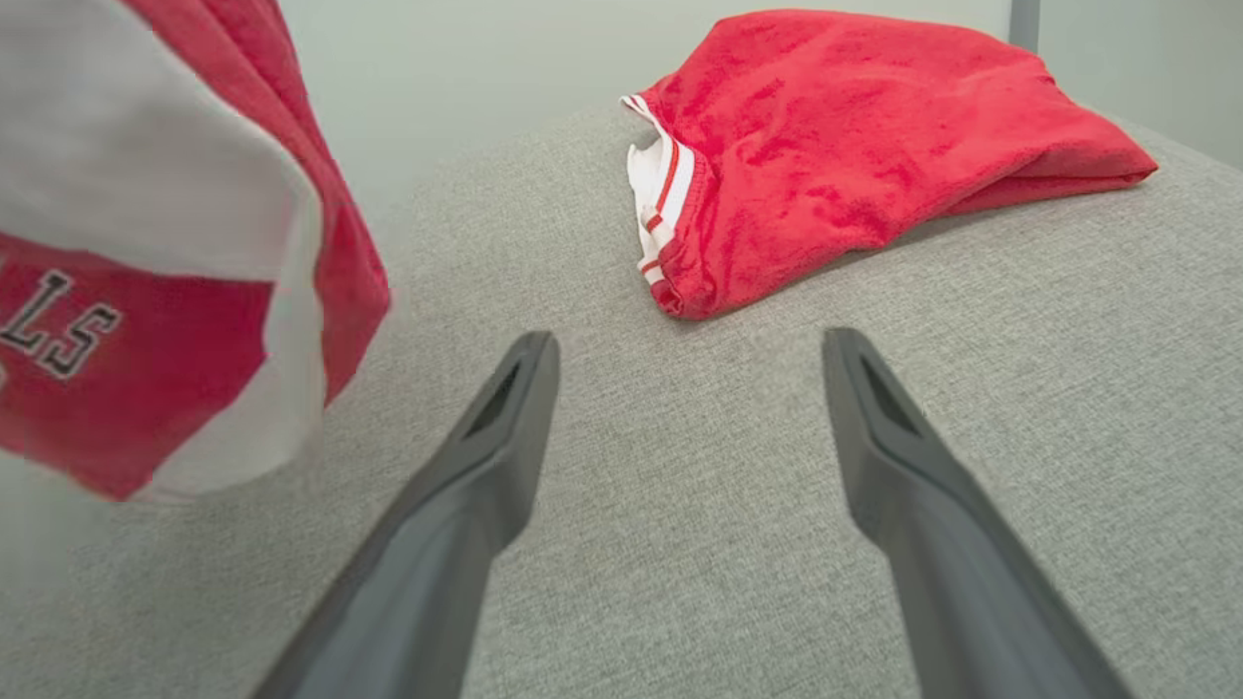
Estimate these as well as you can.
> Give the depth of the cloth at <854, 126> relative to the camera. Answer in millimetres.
approx. 302 millimetres
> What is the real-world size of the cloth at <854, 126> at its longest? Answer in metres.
approx. 0.212 metres
